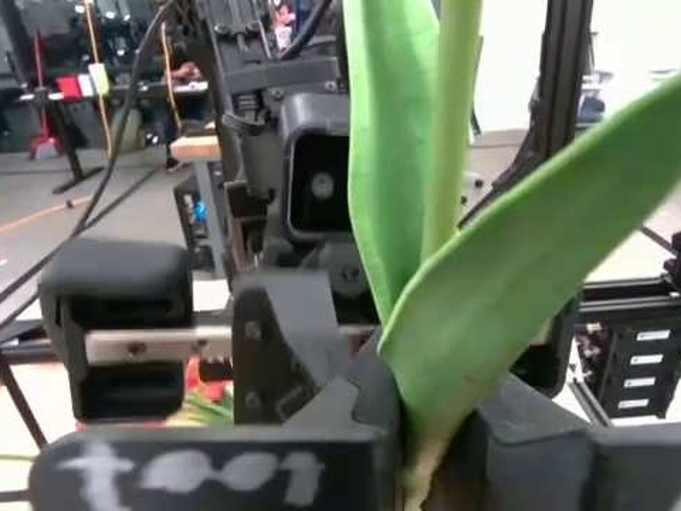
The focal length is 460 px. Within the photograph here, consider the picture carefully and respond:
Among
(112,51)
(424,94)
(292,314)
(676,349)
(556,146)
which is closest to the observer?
(424,94)

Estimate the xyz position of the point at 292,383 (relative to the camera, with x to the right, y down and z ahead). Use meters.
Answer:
(-0.014, 0.040, 0.143)

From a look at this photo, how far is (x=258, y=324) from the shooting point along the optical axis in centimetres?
14.5

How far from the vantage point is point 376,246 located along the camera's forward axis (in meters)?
0.097

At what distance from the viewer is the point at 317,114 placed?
16.8 cm

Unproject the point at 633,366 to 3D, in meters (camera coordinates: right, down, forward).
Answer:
(0.418, 0.159, 0.621)

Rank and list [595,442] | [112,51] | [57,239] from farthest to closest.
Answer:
[112,51], [57,239], [595,442]

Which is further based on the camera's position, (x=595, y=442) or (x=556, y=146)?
(x=556, y=146)

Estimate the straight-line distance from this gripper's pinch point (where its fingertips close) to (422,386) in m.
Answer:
0.037

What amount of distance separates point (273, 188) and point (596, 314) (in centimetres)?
53.9

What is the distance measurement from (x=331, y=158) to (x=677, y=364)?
0.686 m

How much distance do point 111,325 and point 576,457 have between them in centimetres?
14.9

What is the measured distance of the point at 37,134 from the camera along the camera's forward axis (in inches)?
183.24

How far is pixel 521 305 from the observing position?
0.061 m

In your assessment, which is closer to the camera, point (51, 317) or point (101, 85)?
point (51, 317)

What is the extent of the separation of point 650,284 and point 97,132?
4495 millimetres

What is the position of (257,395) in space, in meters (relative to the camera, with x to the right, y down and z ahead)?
(-0.027, 0.046, 0.152)

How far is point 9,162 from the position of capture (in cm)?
492.9

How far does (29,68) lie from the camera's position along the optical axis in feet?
13.837

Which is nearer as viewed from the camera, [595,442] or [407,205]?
[595,442]

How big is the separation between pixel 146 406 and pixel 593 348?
2.124ft

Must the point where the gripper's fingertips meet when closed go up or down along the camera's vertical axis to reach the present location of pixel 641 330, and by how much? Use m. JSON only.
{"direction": "down", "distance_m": 0.082}

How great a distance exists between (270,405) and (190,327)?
0.125ft

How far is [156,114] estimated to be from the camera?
13.167 ft

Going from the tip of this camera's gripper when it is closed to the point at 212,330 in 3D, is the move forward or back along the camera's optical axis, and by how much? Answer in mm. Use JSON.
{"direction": "forward", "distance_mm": 52}

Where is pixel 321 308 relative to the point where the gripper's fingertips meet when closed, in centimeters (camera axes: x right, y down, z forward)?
(-2.4, -0.4, 3.0)

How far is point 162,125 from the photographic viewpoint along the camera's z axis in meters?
4.044
